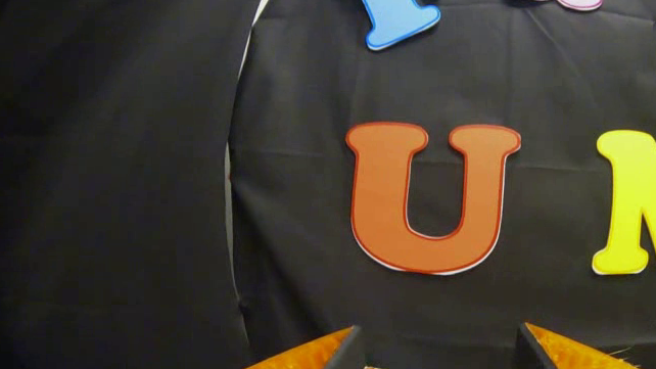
In camera coordinates, the spot at (250,329) has a depth of 0.669 metres.
The nearer to the camera, of the spot at (493,192) and the spot at (225,33), is the spot at (493,192).
The estimated distance from the spot at (493,192) to the spot at (488,116) is 0.157 metres.
The actual distance between the spot at (250,329) and the spot at (639,328) is close to 0.806 metres.
The spot at (521,29) appears at a camera distance of 0.480 metres.
The depth of the spot at (421,48) is 0.574 metres.
